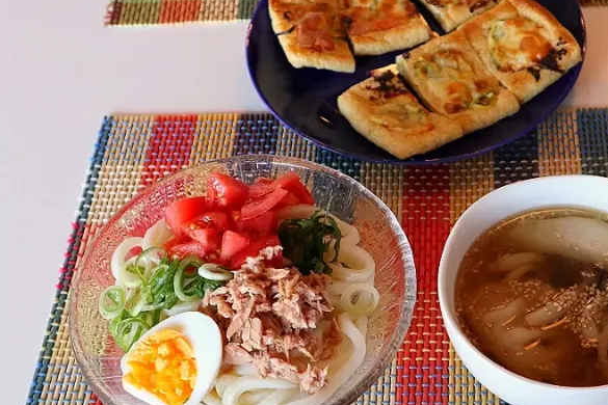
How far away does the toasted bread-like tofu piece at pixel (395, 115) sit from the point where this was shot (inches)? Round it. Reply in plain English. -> The toasted bread-like tofu piece at pixel (395, 115) has a depth from the camera of 20 inches.
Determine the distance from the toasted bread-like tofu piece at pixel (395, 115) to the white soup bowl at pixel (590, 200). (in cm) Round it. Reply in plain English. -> A string stretched from the toasted bread-like tofu piece at pixel (395, 115) to the white soup bowl at pixel (590, 200) would measure 14 centimetres.
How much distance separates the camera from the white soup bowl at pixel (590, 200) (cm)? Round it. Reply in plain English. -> The distance from the camera to the white soup bowl at pixel (590, 200) is 42 centimetres.
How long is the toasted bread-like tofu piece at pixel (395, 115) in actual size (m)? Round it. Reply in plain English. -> End to end, the toasted bread-like tofu piece at pixel (395, 115) spans about 0.07 metres.
